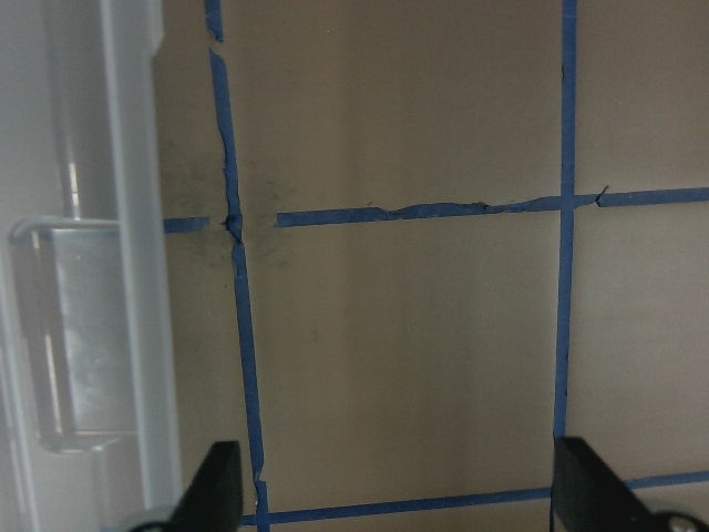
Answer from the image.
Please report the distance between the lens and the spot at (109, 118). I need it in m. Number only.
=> 0.343
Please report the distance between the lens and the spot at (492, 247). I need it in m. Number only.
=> 0.380
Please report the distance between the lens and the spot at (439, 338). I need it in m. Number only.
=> 0.391
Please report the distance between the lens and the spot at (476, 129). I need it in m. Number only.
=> 0.361
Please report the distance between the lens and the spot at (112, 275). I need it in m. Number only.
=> 0.363
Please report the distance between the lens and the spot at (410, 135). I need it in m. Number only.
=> 0.359
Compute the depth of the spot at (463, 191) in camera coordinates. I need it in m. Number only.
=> 0.369
